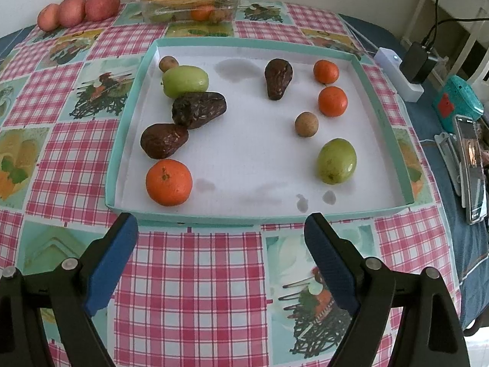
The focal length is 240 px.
Q: A vertical line sweeps across the photo from left to right. Which does it reach last, the dark brown fruit located at x=278, y=71 or the dark wrinkled avocado located at x=193, y=109?
A: the dark brown fruit
Q: On a slide of this picture viewed from its printed side, which way from the dark wrinkled avocado located at x=193, y=109 is the dark brown fruit located at x=278, y=71, left or right?
A: right
